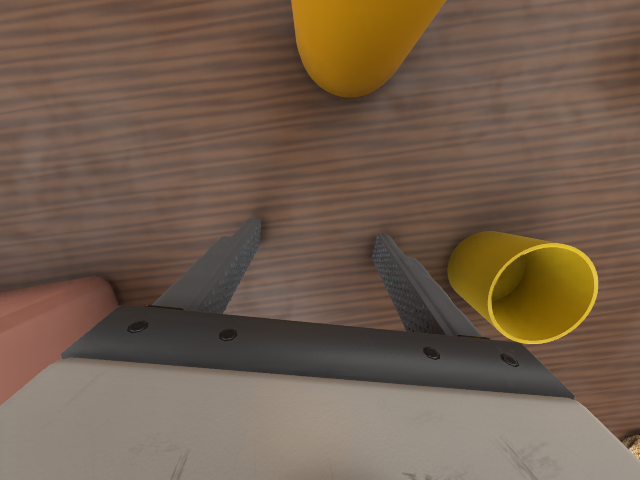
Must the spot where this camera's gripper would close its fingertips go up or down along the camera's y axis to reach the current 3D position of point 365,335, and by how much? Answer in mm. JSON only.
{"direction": "down", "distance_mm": 30}

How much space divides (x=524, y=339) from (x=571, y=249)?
0.065m

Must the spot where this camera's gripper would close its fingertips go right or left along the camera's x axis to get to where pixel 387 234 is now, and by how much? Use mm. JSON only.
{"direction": "right", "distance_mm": 58}

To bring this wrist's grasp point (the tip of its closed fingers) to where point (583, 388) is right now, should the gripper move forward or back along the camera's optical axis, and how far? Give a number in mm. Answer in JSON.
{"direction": "forward", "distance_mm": 41}

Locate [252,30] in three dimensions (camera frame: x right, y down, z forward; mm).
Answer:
(-49, -151, 178)

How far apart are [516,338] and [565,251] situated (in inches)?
2.56

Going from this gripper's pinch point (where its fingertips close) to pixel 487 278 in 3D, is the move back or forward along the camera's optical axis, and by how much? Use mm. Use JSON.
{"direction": "back", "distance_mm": 46}

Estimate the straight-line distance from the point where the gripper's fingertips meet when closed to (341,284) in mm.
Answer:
47

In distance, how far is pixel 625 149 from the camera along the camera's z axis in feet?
0.660

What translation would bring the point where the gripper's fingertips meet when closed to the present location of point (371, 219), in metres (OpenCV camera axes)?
(0.045, -0.017, 0.000)

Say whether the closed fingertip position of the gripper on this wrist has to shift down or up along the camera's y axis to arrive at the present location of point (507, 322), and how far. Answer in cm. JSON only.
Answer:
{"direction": "down", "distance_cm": 6.3}

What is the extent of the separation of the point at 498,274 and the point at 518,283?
82mm

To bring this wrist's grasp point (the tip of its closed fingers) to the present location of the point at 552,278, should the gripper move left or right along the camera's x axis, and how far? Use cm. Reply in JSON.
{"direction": "right", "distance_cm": 17.6}

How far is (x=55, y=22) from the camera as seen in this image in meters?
0.174

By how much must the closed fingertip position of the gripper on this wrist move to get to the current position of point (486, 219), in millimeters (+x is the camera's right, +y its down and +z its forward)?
(144, -17, 2)

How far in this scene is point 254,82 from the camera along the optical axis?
0.606ft

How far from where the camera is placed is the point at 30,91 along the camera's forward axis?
0.182 meters

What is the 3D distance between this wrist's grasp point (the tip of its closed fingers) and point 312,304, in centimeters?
6.1

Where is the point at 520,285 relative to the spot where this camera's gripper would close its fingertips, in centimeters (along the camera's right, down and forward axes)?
(17.2, 3.9, 0.1)

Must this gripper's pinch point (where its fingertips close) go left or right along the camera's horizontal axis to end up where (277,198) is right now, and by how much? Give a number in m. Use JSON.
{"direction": "left", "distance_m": 0.033}
